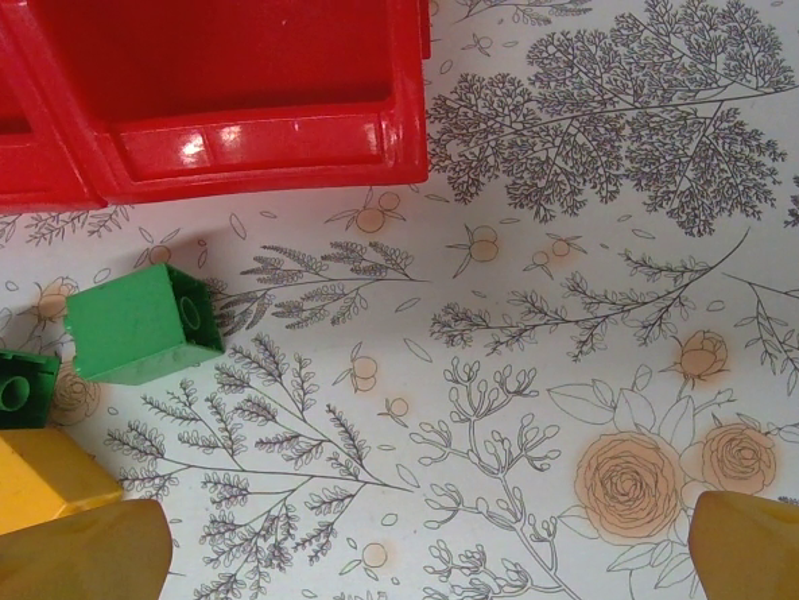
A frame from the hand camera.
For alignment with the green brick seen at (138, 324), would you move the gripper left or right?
Pretty sure it's left.
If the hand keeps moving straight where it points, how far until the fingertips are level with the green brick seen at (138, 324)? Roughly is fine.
About 0.10 metres.
